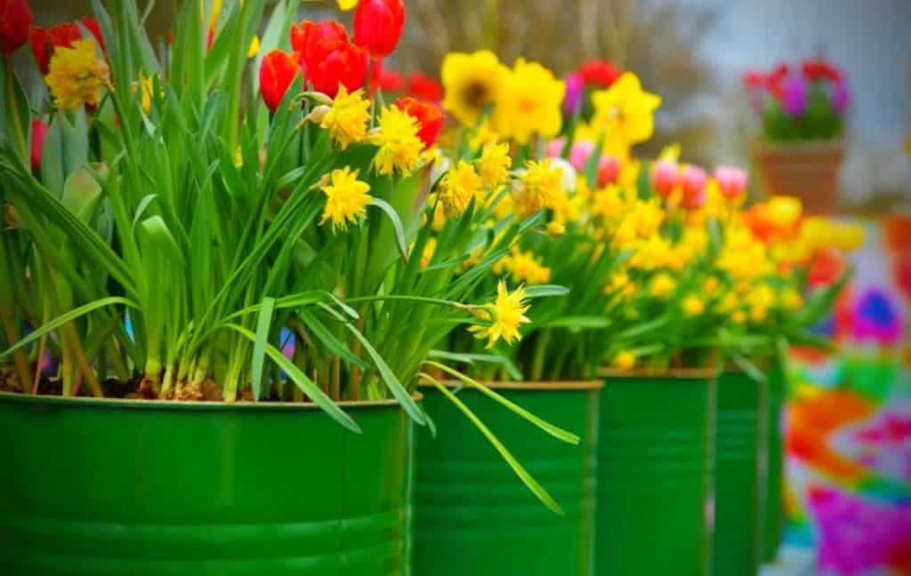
Distance, the red flower at x=277, y=76 to the green leaf at x=499, y=448? No need to be exact. Write numbers in words.
Thirty-nine centimetres
How far does the camera sit from the green tin can planter at x=774, y=464? No need to be exact. Write numbers in words.
Three hundred eighty centimetres
Give me the depth of the red flower at x=277, y=76. No need to be exact. Write numbers in words.
One hundred seventy-four centimetres
closer one? the yellow sunflower-like bloom at x=529, y=103 / the green leaf at x=499, y=448
The green leaf
If you measured straight from the yellow sunflower-like bloom at x=529, y=103 to the green tin can planter at x=774, y=464 with a ruler, what would you get? No need to be exact. Write numbers in words.
One hundred sixty-two centimetres
nearer the camera? the point at x=92, y=463 or the point at x=625, y=454
The point at x=92, y=463
Compare the depth of the point at x=664, y=394 and the point at x=426, y=469. Which is farther?
The point at x=664, y=394
